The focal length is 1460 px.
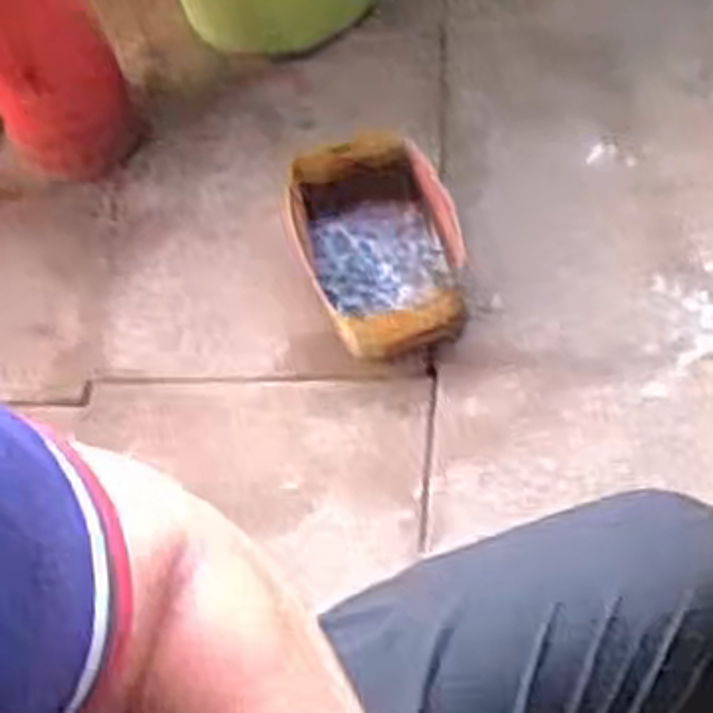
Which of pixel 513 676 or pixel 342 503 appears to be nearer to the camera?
pixel 513 676

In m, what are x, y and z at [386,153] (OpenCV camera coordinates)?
(0.024, -0.166, 1.187)

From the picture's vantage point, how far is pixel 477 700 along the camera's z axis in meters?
0.638

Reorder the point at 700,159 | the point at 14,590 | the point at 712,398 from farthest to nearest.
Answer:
the point at 700,159, the point at 712,398, the point at 14,590

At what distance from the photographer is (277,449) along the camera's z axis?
44.42 inches

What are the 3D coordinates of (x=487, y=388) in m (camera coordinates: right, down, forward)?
(0.099, 0.024, 1.104)

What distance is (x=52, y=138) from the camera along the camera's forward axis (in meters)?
1.272

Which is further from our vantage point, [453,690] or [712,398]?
[712,398]

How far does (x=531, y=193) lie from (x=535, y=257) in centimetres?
7.4

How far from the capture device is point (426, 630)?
25.18 inches

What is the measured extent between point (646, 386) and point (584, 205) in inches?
7.91

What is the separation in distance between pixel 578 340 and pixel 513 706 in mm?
524

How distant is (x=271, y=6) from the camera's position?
1.244 m

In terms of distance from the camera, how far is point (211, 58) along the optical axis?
1.302m

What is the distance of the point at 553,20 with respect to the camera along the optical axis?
132.3 centimetres

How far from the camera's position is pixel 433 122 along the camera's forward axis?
1247mm

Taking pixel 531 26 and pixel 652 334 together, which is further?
pixel 531 26

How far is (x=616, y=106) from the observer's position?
1.255 metres

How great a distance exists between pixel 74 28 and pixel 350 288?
32.8cm

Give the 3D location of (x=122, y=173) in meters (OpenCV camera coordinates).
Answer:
(-0.200, -0.157, 1.260)

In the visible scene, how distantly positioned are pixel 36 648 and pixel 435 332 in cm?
74.3

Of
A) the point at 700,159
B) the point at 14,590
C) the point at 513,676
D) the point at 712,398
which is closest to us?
the point at 14,590

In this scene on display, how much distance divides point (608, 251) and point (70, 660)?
2.774 feet
